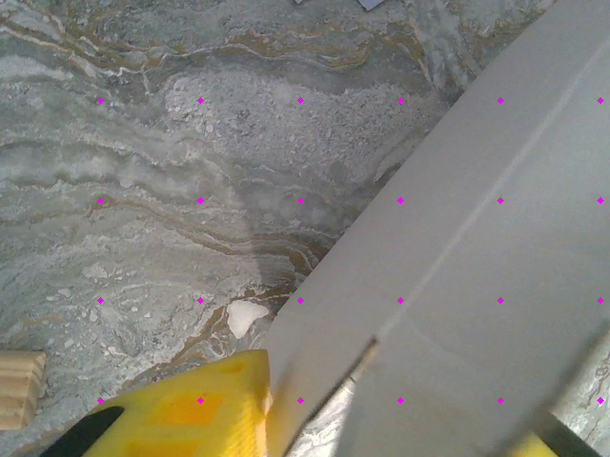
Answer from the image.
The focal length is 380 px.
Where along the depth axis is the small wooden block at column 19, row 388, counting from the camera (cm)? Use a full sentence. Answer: Looking through the camera, the small wooden block at column 19, row 388 is about 15.5 centimetres away.
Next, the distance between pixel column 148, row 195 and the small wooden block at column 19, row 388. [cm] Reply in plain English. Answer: Straight-line distance, pixel column 148, row 195 to the small wooden block at column 19, row 388: 9.9 centimetres.
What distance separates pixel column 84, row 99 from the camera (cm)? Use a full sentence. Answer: Pixel column 84, row 99 has a depth from the camera of 18.5 centimetres.
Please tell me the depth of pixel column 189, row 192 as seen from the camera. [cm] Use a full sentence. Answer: Pixel column 189, row 192 has a depth from the camera of 19.6 centimetres.
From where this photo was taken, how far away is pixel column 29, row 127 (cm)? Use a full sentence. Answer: Pixel column 29, row 127 has a depth from the camera of 17.7 centimetres.
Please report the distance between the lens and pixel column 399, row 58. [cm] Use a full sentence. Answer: The distance from the camera to pixel column 399, row 58 is 24.0 centimetres.
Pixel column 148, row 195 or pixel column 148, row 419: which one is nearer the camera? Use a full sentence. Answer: Depth-wise, of pixel column 148, row 195 and pixel column 148, row 419, the nearer is pixel column 148, row 419.
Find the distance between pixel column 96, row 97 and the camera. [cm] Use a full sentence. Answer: The z-distance from the camera to pixel column 96, row 97 is 18.7 centimetres.
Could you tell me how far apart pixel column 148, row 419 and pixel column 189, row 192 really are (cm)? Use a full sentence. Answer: The straight-line distance between pixel column 148, row 419 and pixel column 189, row 192 is 14.9 centimetres.
